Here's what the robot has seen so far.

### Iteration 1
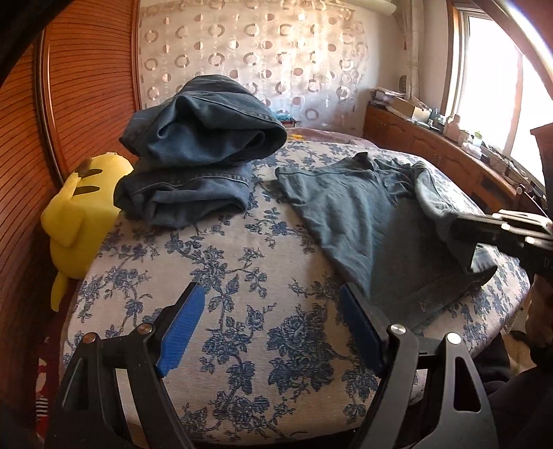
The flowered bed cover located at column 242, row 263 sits 18.9 cm from the camera.
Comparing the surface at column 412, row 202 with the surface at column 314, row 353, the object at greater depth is the surface at column 412, row 202.
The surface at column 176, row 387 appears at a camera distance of 10.3 cm.
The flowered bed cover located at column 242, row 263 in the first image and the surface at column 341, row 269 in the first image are 8.8 cm apart.

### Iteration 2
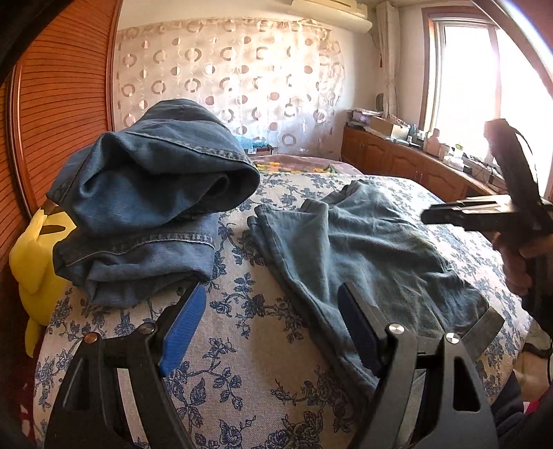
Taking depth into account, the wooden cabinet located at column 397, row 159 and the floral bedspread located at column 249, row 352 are 183.5 cm apart.
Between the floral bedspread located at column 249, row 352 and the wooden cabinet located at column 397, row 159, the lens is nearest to the floral bedspread.
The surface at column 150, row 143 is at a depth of 11.7 cm.
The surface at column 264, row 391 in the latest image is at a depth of 10.7 cm.

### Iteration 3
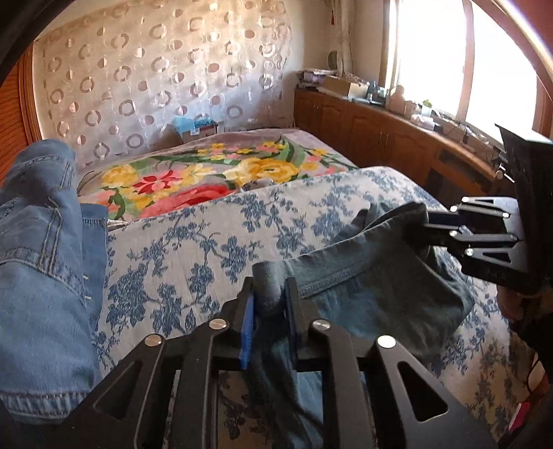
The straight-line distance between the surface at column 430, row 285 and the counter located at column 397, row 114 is 161.2 cm.
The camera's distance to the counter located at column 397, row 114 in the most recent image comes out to 118.9 cm.
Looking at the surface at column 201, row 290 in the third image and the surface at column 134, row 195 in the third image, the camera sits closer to the surface at column 201, row 290 in the third image.
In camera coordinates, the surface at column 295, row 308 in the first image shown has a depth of 15.8 cm.
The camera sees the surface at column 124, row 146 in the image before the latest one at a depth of 10.6 cm.
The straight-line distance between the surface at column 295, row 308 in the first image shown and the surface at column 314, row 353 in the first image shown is 3.9 cm.
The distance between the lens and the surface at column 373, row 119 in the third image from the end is 184.6 cm.
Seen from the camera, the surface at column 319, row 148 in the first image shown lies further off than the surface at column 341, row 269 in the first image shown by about 23.2 cm.
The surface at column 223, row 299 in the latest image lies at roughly 16.7 cm from the camera.
